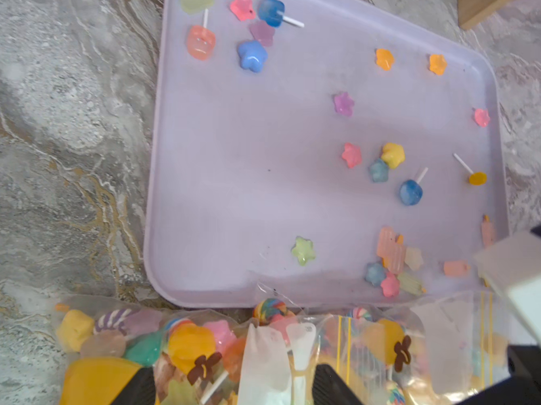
(1) Give the two-axis move, ignoring depth, that centers the gripper on the lilac tray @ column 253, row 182. [metres] Answer in JSON. Use signs: + is right and down.
Solution: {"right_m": 0.014, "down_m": -0.018}
(2) Guess how far the lilac tray is from the lens. [metres] Answer in JSON.
Solution: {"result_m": 0.217}
